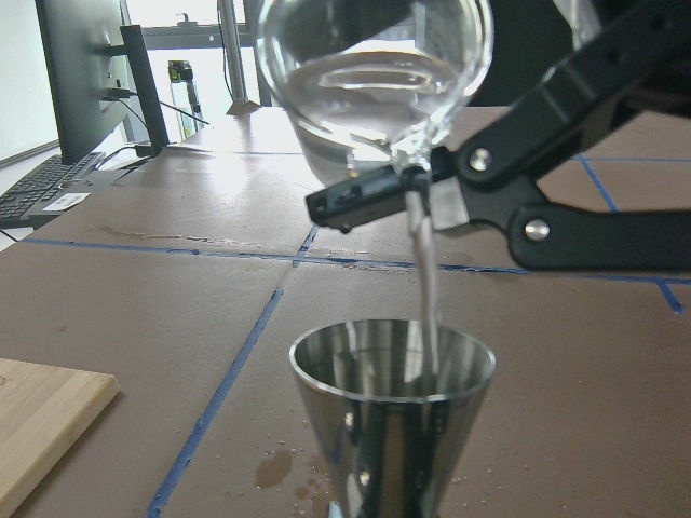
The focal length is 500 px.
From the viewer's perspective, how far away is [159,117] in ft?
3.59

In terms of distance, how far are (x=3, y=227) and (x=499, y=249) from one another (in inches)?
36.35

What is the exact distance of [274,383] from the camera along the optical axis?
0.42m

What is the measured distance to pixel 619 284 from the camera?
52.7 cm

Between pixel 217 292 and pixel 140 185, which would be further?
pixel 140 185

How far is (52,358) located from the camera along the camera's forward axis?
46.5cm

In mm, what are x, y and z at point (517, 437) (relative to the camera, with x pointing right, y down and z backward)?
(124, 127, -362)

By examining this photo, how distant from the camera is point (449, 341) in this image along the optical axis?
22.1 centimetres

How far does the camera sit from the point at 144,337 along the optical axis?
19.24 inches

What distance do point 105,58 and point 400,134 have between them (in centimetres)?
108.8

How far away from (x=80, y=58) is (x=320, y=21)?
932mm

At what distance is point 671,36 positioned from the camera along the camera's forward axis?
0.316 ft

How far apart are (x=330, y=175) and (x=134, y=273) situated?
0.52 metres

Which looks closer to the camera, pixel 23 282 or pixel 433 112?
pixel 433 112

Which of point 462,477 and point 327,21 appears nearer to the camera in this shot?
point 327,21

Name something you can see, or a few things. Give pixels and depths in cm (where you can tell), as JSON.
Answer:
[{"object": "steel jigger", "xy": [393, 422], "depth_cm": 17.3}, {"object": "clear cup", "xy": [373, 77]}]

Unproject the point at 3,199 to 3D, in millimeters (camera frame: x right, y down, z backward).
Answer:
(-729, -134, -1064)

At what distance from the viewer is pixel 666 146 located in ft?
2.98
